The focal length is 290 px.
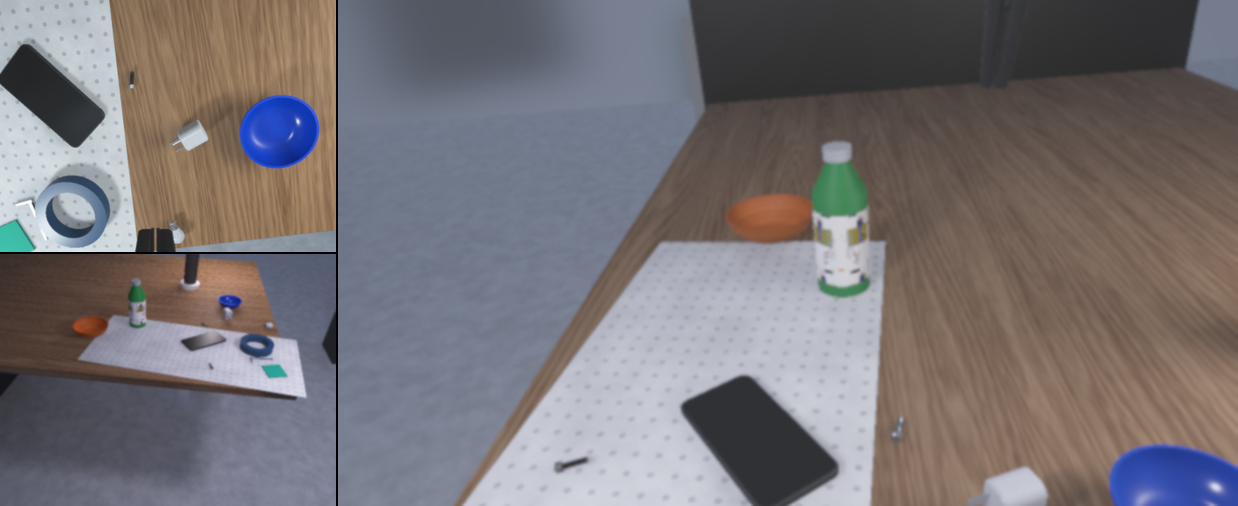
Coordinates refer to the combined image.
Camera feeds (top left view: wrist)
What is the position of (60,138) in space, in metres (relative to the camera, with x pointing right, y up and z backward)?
(-0.159, -0.018, -0.415)

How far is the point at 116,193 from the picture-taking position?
434 millimetres

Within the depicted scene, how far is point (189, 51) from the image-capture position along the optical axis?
37.8 centimetres

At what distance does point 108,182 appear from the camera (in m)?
0.430

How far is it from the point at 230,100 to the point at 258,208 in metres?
0.168

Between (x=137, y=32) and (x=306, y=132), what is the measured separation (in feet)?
0.838

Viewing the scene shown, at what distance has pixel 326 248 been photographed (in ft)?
4.198

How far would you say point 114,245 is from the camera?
17.98 inches

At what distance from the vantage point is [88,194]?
1.344 feet

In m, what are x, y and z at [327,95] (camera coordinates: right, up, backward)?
(0.208, 0.040, -0.386)

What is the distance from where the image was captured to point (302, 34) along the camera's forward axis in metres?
0.369

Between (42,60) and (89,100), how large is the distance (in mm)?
83

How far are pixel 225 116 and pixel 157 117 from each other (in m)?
0.093

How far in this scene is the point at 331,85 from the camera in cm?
38.3

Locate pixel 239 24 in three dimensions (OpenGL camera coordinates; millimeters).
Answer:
(90, 129, -368)

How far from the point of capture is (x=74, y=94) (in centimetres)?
39.0
